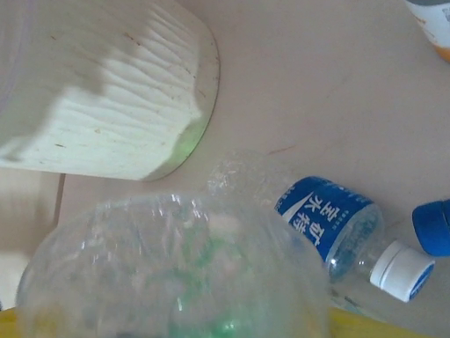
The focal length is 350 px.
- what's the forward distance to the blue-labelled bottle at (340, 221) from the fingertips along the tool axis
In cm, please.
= 10.8
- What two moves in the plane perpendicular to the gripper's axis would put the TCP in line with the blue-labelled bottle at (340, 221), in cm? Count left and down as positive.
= (-9.7, 3.4)
